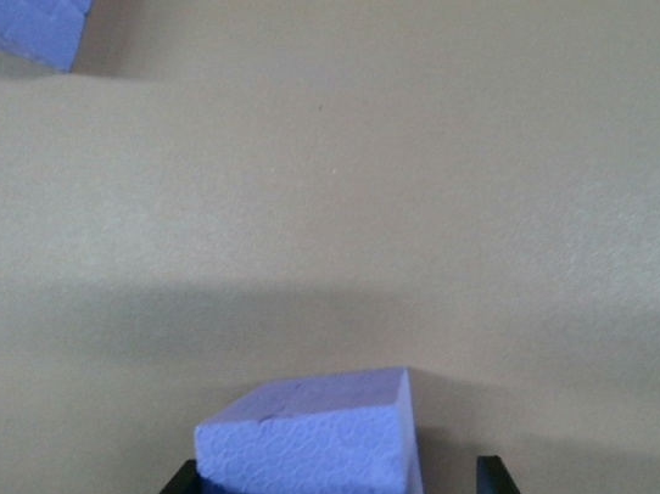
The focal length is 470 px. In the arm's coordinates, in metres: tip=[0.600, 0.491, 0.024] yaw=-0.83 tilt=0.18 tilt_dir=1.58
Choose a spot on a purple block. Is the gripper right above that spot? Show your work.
Purple block: at (309, 467)
Where the gripper would land: (345, 465)
Error right in the picture ≈ -0.004 m
Error up in the picture ≈ 0.012 m
Picture right, in the arm's axes = (cos(yaw), sin(yaw)) = (cos(-0.83), sin(-0.83)) = (0.675, -0.738)
Picture up, in the arm's axes = (-sin(yaw), cos(yaw)) = (0.738, 0.675)
Move = error right × picture right + error up × picture up = -0.004 × (0.675, -0.738) + 0.012 × (0.738, 0.675) = (0.006, 0.011) m
New position = tip + move = (0.600, 0.491) + (0.006, 0.011) = (0.606, 0.502) m
Length of the move = √(0.006² + 0.011²) = 0.013 m
Lined up (within 0.02 m)? 0.013 < 0.02, so yes
